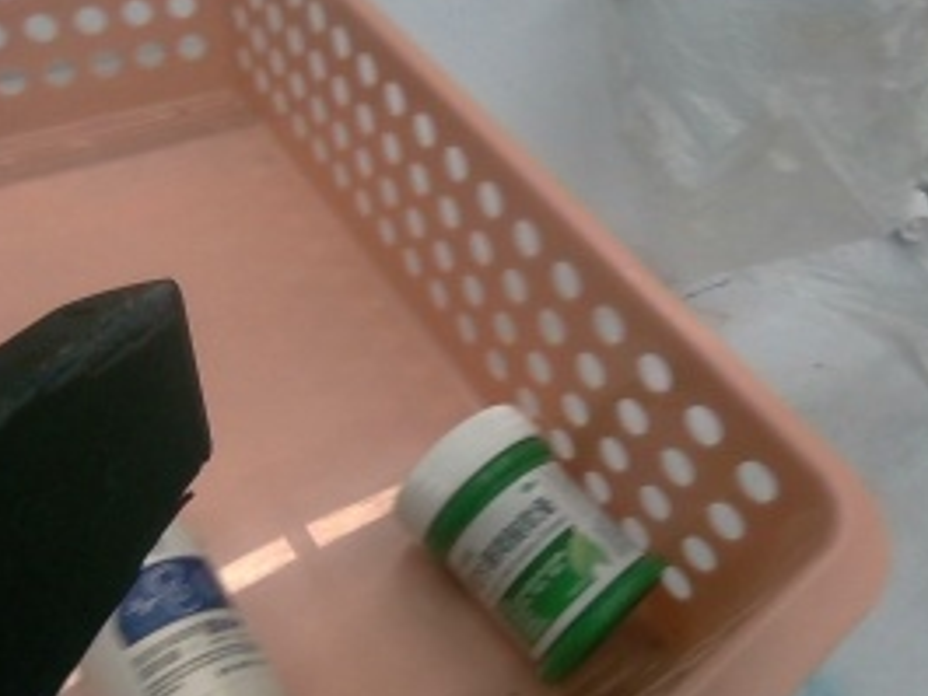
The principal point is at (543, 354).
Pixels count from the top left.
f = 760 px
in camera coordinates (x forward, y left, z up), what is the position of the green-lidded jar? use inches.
[6.4, 0.1, -1.5]

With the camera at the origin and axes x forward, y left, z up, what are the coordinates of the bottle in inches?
[5.6, 2.7, -2.2]

